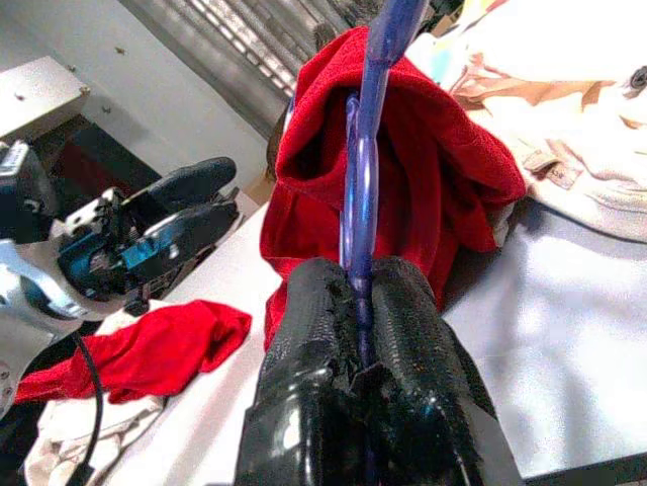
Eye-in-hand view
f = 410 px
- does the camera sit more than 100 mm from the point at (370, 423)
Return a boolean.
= false
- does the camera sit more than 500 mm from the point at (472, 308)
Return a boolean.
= false
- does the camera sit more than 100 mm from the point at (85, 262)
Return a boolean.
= true
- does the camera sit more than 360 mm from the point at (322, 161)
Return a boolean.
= false
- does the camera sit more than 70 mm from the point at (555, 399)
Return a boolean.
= true
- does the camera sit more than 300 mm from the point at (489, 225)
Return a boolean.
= false
